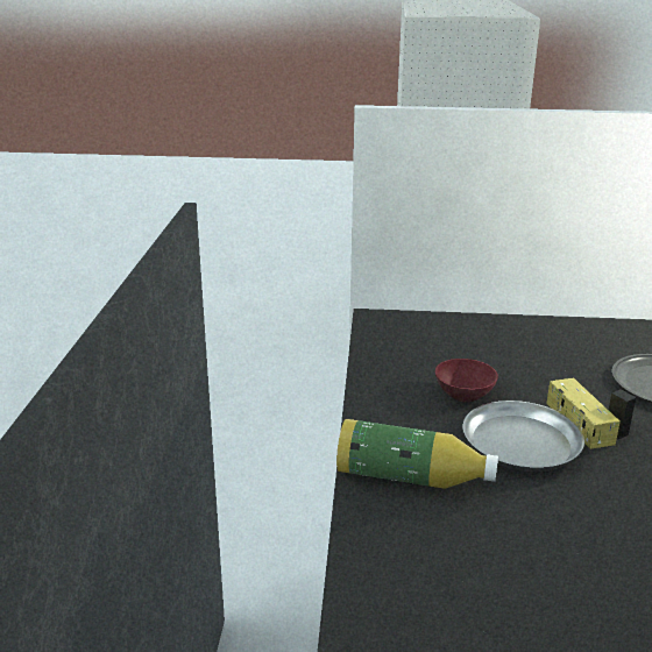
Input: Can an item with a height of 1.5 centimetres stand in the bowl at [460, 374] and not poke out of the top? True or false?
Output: true
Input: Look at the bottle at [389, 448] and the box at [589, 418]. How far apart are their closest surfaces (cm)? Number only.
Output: 15.5
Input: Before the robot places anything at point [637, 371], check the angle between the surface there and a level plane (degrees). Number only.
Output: 2
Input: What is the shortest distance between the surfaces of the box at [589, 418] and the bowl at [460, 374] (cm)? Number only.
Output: 7.1
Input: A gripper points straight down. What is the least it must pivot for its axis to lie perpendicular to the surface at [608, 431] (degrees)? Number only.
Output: 90
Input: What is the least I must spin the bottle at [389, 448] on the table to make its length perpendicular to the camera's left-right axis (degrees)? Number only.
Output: 76
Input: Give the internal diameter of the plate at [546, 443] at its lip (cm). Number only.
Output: 14.9
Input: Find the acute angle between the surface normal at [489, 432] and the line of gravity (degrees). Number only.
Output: 0
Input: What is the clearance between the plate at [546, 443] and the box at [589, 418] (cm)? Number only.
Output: 0.5
